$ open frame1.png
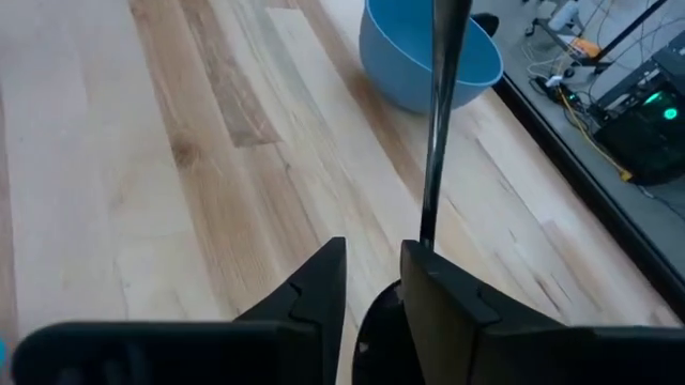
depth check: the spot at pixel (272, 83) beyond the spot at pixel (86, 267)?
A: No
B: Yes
B
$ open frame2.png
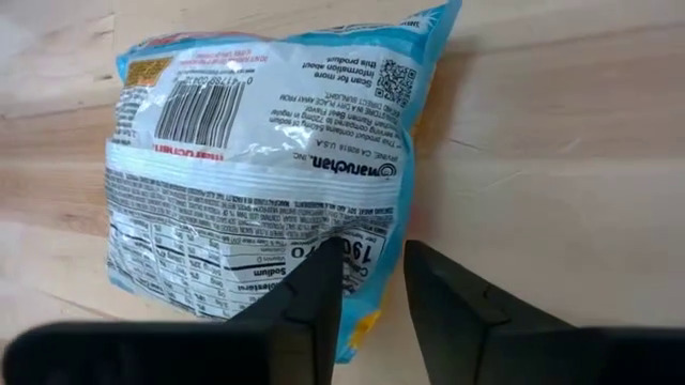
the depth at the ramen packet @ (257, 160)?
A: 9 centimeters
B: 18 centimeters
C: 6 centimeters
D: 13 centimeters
A
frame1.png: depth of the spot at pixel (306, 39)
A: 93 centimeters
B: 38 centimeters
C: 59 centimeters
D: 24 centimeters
B
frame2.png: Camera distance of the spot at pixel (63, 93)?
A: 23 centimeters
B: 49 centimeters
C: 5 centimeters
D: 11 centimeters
A
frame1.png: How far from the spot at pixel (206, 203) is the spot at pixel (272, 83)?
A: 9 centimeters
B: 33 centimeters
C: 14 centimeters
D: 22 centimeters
C
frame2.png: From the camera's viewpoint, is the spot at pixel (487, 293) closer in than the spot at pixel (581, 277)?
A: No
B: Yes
B
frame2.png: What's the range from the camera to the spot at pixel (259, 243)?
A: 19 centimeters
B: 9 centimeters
B
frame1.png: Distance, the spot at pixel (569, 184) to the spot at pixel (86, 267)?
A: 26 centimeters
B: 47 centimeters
B
